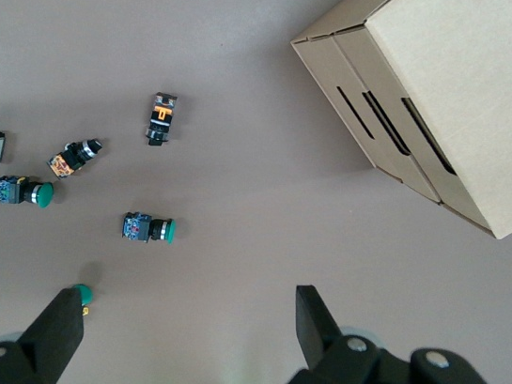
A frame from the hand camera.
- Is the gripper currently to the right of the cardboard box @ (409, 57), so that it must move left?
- no
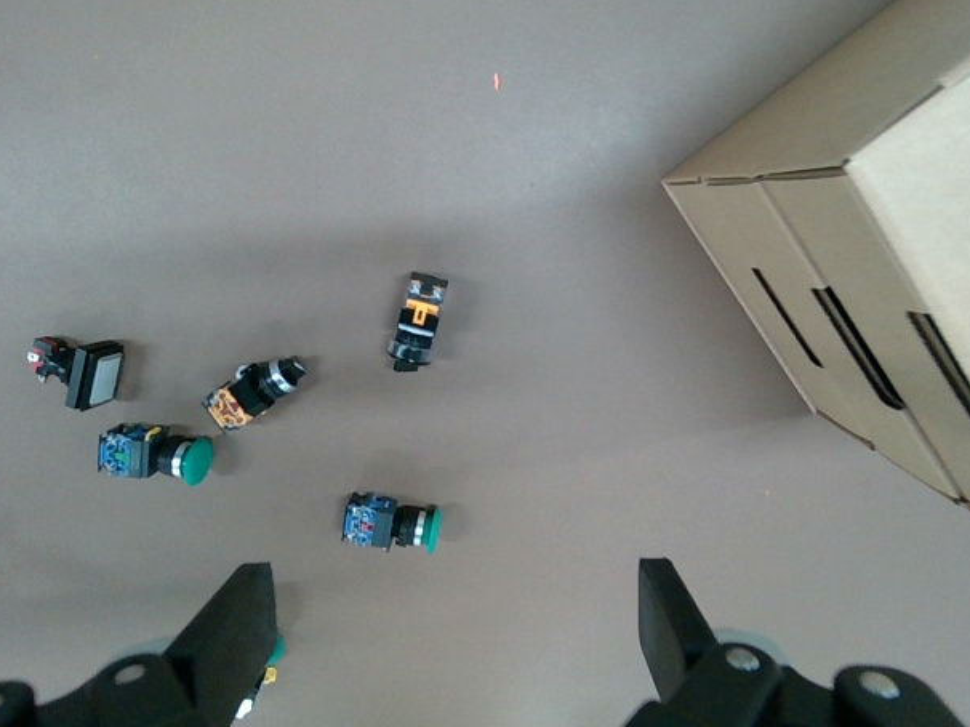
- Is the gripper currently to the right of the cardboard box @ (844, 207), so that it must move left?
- no
